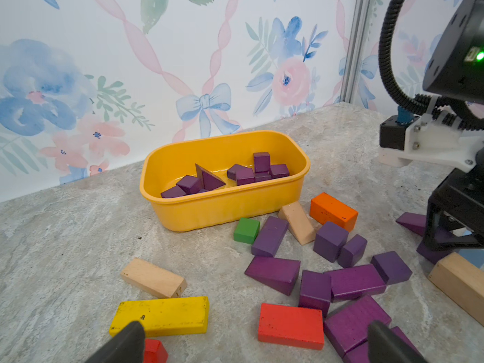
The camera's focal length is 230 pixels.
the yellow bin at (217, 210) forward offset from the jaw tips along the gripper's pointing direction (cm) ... 21.1
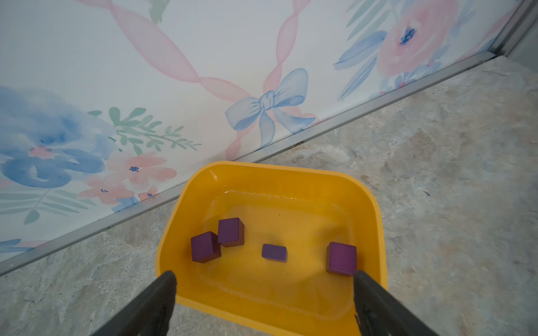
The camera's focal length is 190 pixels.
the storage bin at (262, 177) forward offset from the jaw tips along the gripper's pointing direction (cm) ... 17.1
